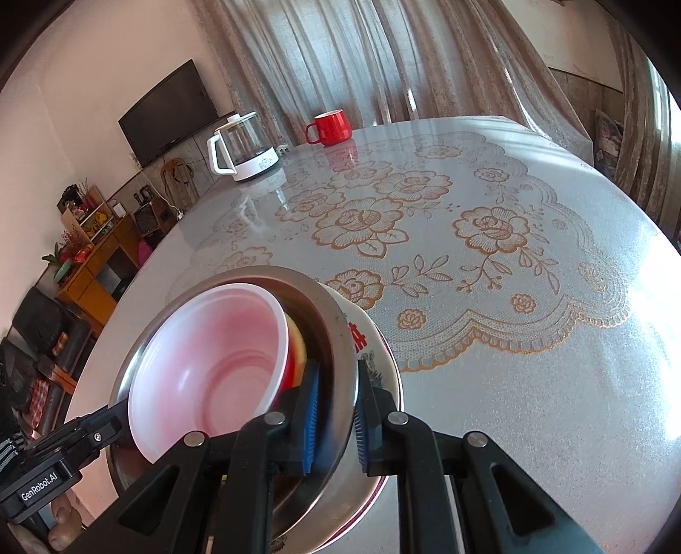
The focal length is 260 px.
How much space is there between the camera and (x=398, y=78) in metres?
1.20

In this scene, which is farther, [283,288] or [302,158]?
[302,158]

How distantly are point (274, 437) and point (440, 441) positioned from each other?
0.05 m

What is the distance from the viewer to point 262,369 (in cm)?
15.1

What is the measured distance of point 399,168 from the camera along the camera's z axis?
0.39m

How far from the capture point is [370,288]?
225 mm

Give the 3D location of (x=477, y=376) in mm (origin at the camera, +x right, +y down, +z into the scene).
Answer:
(92, 51, 145)

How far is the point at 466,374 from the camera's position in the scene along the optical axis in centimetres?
14.9

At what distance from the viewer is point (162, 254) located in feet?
1.54

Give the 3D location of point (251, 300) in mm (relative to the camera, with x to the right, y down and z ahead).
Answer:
(-47, 1, 143)

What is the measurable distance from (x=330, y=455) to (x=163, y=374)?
127mm

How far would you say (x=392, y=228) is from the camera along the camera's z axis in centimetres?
27.6

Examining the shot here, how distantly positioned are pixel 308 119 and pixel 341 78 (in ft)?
1.24

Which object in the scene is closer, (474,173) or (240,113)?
(474,173)

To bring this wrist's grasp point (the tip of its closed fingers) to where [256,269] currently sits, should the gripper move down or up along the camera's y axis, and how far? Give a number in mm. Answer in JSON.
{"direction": "up", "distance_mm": 55}

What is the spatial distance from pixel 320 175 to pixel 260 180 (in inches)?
7.56

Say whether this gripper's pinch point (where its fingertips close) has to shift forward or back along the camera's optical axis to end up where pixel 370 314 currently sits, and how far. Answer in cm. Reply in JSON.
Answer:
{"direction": "forward", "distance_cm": 7.7}

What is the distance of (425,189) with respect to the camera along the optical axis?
31.8 centimetres

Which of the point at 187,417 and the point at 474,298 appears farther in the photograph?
the point at 474,298

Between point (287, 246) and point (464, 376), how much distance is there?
0.24 m

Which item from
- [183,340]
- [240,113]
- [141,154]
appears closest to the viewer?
[183,340]

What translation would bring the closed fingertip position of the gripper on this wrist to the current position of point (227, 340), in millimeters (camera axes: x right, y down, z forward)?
(-72, -8, 33)

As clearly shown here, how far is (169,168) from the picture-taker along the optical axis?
1763 millimetres

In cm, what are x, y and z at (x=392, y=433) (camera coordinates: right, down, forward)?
(1.8, 4.2, 7.2)

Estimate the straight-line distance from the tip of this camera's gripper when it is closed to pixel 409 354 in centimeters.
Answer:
6.6

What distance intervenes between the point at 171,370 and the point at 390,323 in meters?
0.16

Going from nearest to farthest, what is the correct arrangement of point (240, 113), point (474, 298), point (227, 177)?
point (474, 298) < point (227, 177) < point (240, 113)
